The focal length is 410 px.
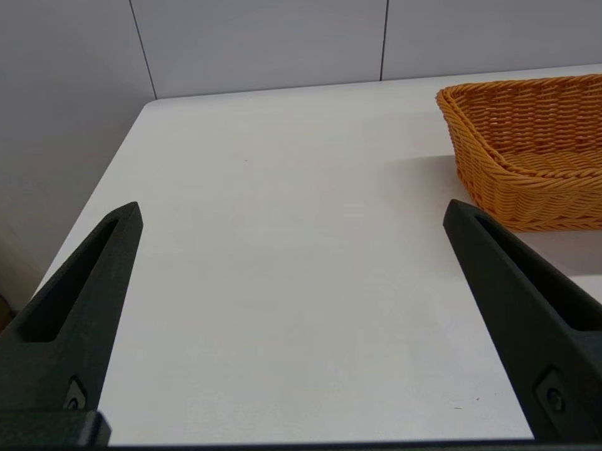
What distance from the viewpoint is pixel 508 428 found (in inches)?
10.90

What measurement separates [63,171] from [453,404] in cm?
76.7

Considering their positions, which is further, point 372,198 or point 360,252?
point 372,198

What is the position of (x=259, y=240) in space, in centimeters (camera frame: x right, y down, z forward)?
(-4.4, 1.6, 41.7)

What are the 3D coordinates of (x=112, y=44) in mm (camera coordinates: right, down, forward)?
(-301, -288, 622)

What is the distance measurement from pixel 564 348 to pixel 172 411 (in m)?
0.272

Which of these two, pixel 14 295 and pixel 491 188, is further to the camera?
pixel 14 295

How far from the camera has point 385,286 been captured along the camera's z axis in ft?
1.219

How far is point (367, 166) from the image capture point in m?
0.517

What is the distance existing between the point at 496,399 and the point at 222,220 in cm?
29.9

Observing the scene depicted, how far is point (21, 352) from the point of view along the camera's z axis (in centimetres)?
6.7

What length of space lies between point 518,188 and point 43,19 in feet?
2.230

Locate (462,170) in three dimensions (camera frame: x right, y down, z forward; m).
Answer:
(0.174, -0.060, 0.455)

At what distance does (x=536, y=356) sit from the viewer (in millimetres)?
86

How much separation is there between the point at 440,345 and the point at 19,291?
1052 millimetres

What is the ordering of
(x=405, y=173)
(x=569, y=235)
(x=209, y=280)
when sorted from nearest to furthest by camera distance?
1. (x=209, y=280)
2. (x=569, y=235)
3. (x=405, y=173)

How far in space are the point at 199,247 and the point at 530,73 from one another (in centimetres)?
64.1

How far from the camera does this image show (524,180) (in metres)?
0.350

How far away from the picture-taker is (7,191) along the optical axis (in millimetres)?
769

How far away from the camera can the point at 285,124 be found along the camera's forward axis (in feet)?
1.991

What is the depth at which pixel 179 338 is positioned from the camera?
32.8 centimetres

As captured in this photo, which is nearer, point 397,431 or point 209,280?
point 397,431

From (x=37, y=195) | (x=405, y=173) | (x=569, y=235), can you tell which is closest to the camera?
(x=569, y=235)
